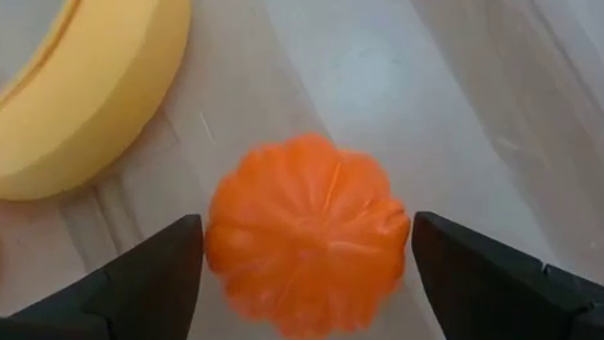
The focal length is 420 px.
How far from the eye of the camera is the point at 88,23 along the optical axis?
100 millimetres

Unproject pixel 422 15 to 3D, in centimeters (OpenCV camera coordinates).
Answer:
(3.9, -5.0, 13.6)

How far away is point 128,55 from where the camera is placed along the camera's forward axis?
101mm

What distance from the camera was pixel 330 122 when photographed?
132 mm

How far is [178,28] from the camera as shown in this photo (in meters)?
0.11

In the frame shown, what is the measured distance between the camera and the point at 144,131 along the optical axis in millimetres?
130

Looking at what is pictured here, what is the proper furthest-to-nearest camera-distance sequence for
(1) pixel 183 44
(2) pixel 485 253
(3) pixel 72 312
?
(1) pixel 183 44, (2) pixel 485 253, (3) pixel 72 312

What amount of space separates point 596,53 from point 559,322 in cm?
10.9

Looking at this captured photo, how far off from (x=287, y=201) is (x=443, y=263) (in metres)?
0.04

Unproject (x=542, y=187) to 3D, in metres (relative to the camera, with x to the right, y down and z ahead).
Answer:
(0.073, 0.005, 0.133)

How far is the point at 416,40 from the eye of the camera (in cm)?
13.5

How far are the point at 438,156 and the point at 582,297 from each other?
70mm

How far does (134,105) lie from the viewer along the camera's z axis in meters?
0.11

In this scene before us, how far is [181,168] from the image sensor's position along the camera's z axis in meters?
0.13

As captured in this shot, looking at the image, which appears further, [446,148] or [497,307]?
[446,148]

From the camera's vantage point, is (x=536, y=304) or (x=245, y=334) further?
(x=245, y=334)

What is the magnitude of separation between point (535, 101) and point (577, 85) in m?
0.01

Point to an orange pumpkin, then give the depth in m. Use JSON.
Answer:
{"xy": [305, 235], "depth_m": 0.095}
